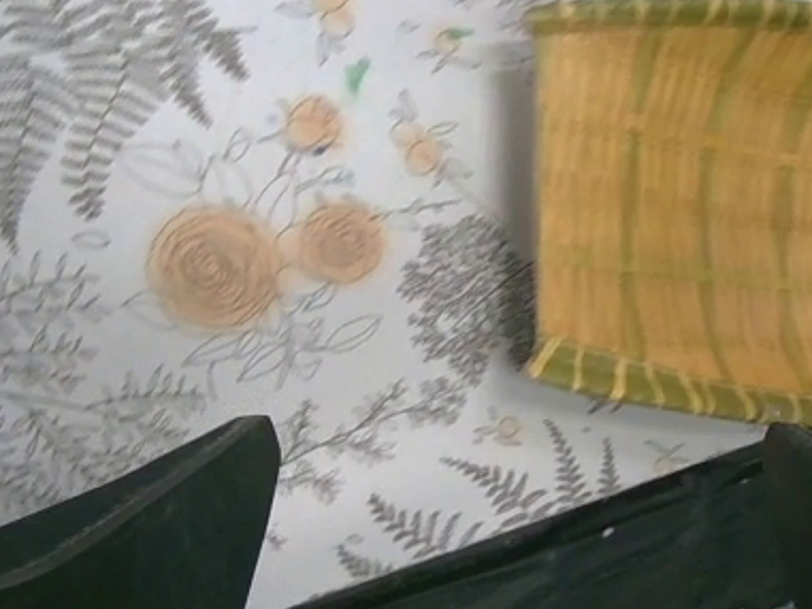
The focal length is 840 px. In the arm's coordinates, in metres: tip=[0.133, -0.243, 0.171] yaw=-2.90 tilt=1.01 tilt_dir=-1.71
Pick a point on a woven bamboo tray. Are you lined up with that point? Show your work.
Woven bamboo tray: at (746, 154)
Going straight down, the gripper lands at: (300, 406)
Offset right in the image: about 0.177 m
Offset up in the image: about 0.101 m
Image right, in the arm's axes = (cos(yaw), sin(yaw)) = (cos(-2.90), sin(-2.90)) = (-0.971, -0.239)
Image up, in the arm's axes = (-sin(yaw), cos(yaw)) = (0.239, -0.971)
Move = offset right * image right + offset up * image up = 0.177 * (-0.971, -0.239) + 0.101 * (0.239, -0.971) = (-0.148, -0.140) m
Target = tip + move = (0.133, -0.243) + (-0.148, -0.140) = (-0.015, -0.383) m
Distance to move = sqrt((-0.148)^2 + (-0.140)^2) = 0.204 m
Lined up (within 0.02 m)? 0.204 >= 0.02, so no
